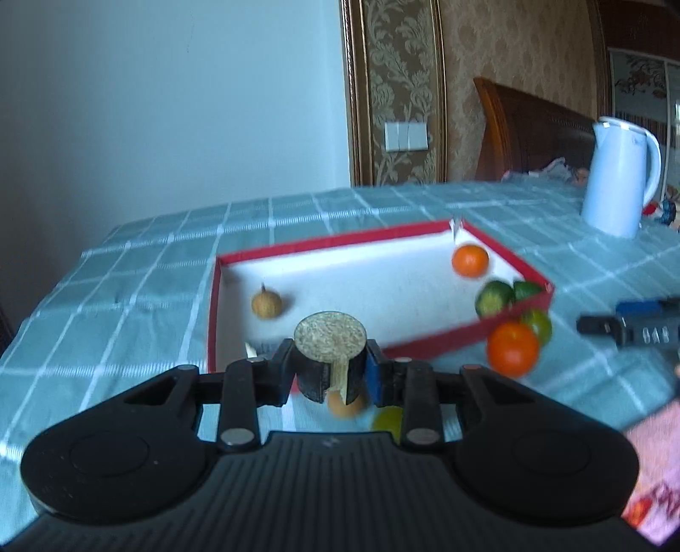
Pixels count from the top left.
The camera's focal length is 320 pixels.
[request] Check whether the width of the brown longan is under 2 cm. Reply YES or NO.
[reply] NO
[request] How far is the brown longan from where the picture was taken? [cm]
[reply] about 28.2 cm
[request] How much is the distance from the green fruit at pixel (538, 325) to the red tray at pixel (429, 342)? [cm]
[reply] about 9.9 cm
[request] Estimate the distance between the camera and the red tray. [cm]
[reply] about 22.0 cm
